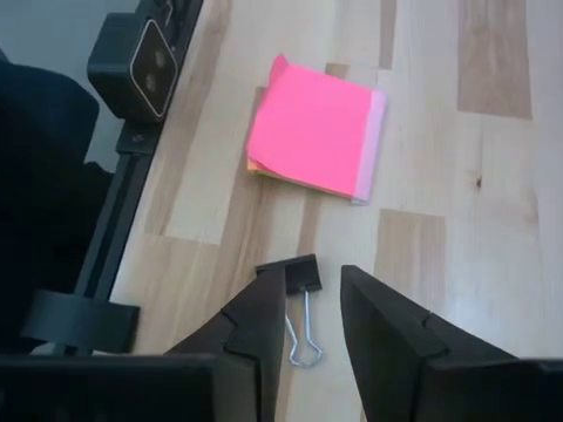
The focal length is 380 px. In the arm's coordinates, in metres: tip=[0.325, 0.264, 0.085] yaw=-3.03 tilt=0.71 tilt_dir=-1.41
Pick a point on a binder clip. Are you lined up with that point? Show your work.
Binder clip: pixel (300, 267)
Where the gripper would land if lowered vertically: (305, 313)
Gap right in the picture ≈ -0.003 m
Gap up in the picture ≈ 0.022 m
Picture right, in the arm's axes = (cos(yaw), sin(yaw)) = (cos(-3.03), sin(-3.03)) = (-0.994, -0.111)
Picture up, in the arm's axes = (-sin(yaw), cos(yaw)) = (0.111, -0.994)
Move = gap right · picture right + gap up · picture up = -0.003 · (-0.994, -0.111) + 0.022 · (0.111, -0.994) = (0.005, -0.022) m
Goal = tip + move = (0.325, 0.264) + (0.005, -0.022) = (0.330, 0.242) m
Distance to move = √(0.005² + (-0.022)²) = 0.023 m
Lined up (within 0.02 m)? 0.023 ≥ 0.02, so no
